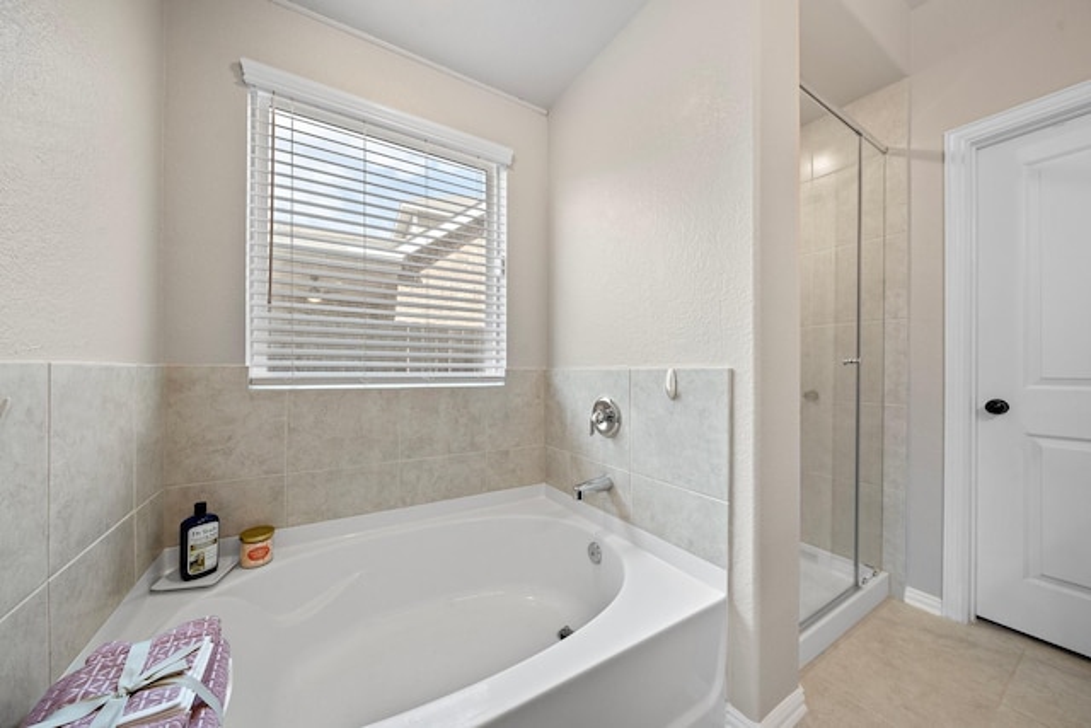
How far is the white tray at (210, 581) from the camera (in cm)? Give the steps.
Endpoints: (150, 588), (235, 566)
Actual size ~ 25.2 cm
Apparent size = sqrt((235 - 150)**2 + (588 - 566)**2) = 88 px
Focal length ~ 390 px
Depth = focal length * actual size / apparent size = 390 * 25.2 / 88 = 111.7 cm
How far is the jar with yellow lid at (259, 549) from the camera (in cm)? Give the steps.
Endpoints: (257, 525), (257, 568)
Actual size ~ 13.3 cm
Apparent size = 568 - 525 = 43 px
Depth = focal length * actual size / apparent size = 390 * 13.3 / 43 = 120.6 cm
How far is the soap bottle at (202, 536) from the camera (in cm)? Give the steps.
Endpoints: (199, 501), (199, 578)
Actual size ~ 22.7 cm
Apparent size = 578 - 501 = 77 px
Depth = focal length * actual size / apparent size = 390 * 22.7 / 77 = 115.0 cm
